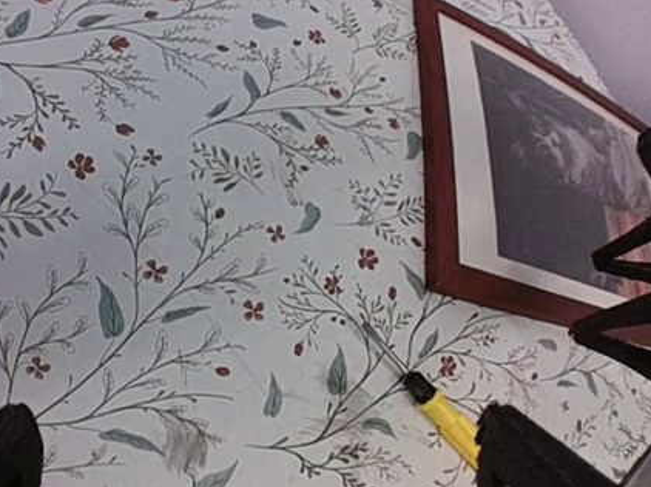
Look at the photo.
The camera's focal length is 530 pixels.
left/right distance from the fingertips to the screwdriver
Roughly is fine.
Right 13 cm
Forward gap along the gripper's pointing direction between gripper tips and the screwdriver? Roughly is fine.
14 cm
